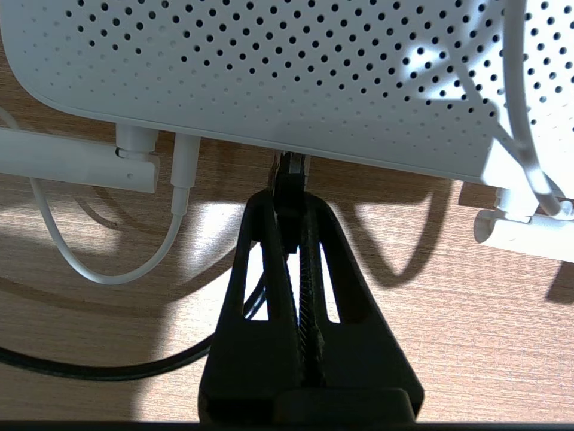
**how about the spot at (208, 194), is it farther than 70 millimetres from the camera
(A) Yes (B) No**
(A) Yes

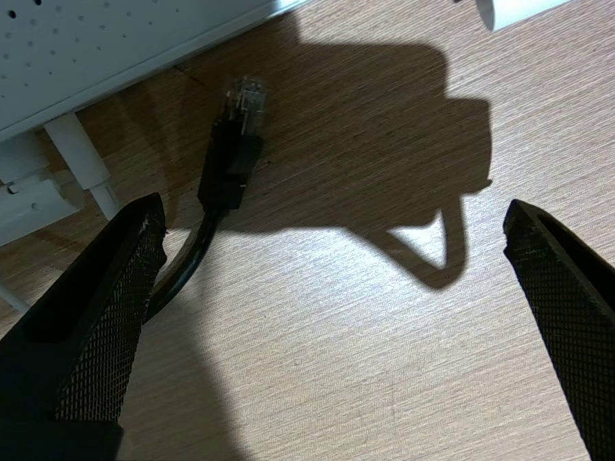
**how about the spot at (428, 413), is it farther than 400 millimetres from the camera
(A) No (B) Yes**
(A) No

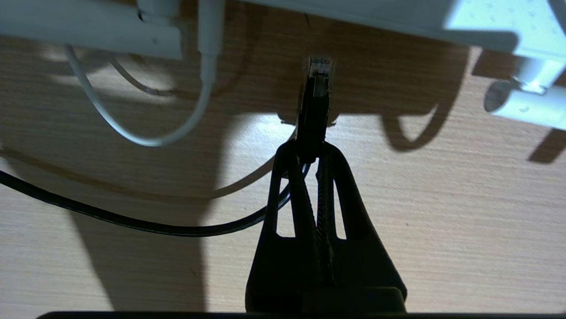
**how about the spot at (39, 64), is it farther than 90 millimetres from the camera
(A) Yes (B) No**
(A) Yes

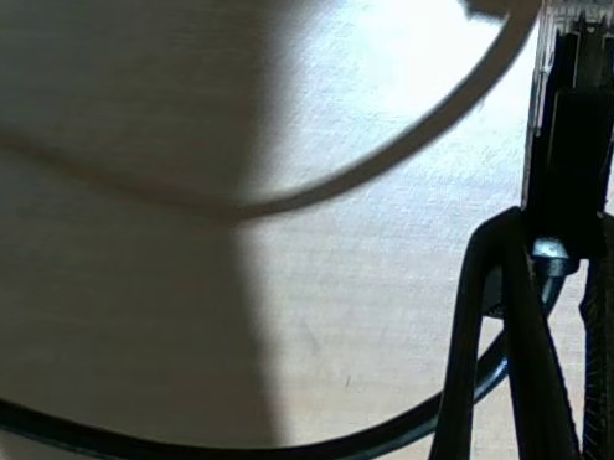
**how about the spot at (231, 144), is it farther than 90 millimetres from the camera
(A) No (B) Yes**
(B) Yes

